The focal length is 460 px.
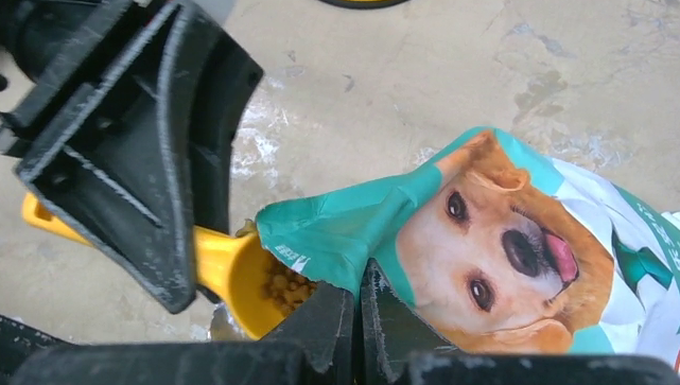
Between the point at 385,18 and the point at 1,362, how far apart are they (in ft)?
1.670

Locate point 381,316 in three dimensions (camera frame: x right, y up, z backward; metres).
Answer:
(0.009, -0.026, -0.096)

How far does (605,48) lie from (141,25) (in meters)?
0.461

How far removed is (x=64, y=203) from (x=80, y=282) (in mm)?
306

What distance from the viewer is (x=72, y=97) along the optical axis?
0.194 m

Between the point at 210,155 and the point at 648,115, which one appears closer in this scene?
the point at 210,155

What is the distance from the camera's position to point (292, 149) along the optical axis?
47.1cm

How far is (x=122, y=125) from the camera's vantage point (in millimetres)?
197

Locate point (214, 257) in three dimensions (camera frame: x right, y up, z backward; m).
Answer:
(-0.052, -0.027, -0.193)

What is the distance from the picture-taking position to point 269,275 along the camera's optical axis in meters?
0.205

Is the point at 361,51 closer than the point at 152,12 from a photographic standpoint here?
No

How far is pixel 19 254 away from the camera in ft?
1.531

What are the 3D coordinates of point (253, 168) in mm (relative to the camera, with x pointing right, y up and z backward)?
(-87, 24, -469)

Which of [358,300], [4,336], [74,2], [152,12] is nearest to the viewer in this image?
[358,300]

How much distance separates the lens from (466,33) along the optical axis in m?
0.490

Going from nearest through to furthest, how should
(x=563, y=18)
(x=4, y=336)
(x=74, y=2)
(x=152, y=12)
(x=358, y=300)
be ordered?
(x=358, y=300) < (x=152, y=12) < (x=74, y=2) < (x=4, y=336) < (x=563, y=18)

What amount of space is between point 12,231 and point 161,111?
396 mm

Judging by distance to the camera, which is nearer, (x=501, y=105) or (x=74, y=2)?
(x=74, y=2)

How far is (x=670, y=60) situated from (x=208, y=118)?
1.570 ft

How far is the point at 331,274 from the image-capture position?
0.124 m

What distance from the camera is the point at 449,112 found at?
0.467 metres

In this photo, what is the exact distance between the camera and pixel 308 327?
89mm

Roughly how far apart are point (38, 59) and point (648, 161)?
1.608ft
